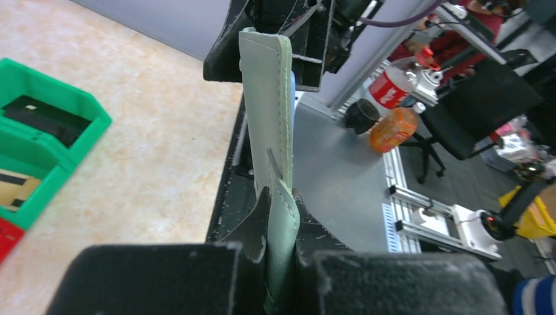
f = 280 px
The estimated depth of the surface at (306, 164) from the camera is 79.5 centimetres.
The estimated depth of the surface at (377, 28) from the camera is 77.1 centimetres.
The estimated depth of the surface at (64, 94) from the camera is 51.3 centimetres.
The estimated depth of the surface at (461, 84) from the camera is 244.2 centimetres.
